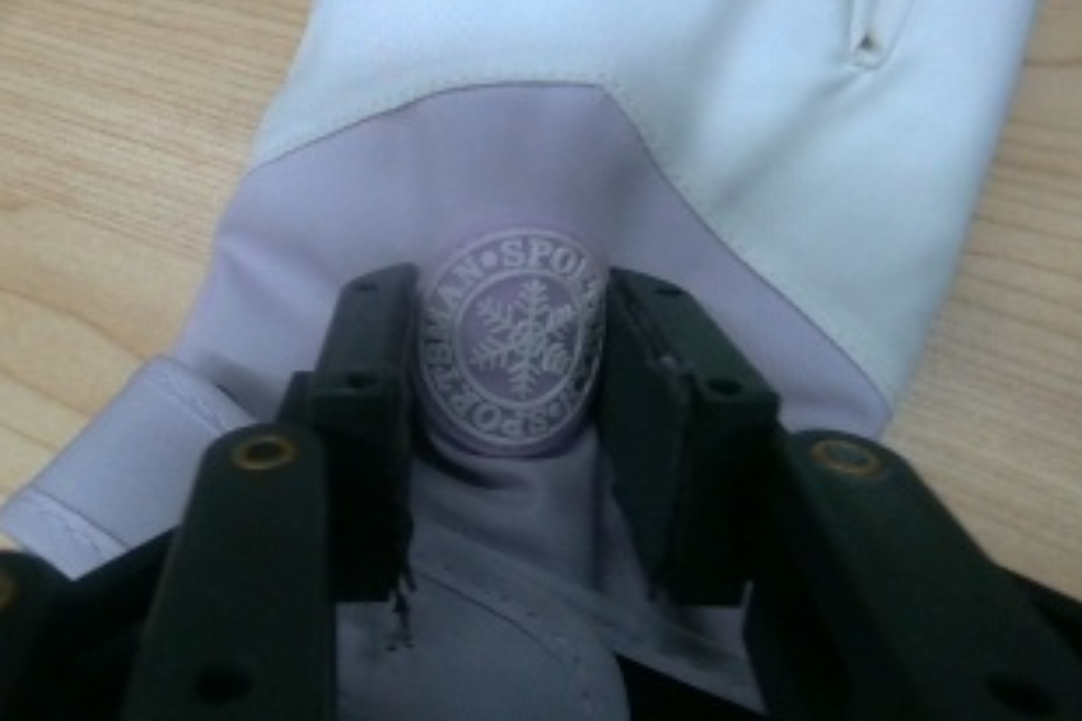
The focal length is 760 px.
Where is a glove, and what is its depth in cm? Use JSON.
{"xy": [498, 92], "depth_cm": 10.6}
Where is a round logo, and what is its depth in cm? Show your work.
Pixel: (512, 295)
Edge pixels: (512, 232), (512, 453)
Span in the image = 453 - 232 = 221 px
True span ~ 2.7 cm
Distance = focal length * true span / span in the image = 760 * 2.7 / 221 = 9.3 cm
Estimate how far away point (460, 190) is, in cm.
10.1
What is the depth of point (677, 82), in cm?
10.9
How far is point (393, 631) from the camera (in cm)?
8.2
